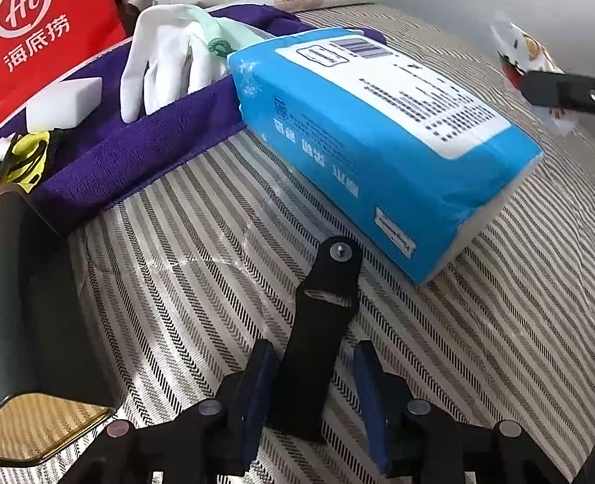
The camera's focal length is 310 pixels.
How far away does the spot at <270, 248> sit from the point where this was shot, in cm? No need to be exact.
About 15 cm from the camera.
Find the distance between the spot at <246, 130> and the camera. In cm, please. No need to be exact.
Looks like 20 cm.
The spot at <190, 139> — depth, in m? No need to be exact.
Approximately 0.18 m.
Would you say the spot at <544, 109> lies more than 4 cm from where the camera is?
Yep.
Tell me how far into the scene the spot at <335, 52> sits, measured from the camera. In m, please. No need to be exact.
The camera is 0.14 m from the spot at <335, 52>.
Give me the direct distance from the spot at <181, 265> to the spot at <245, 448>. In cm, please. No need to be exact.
10 cm
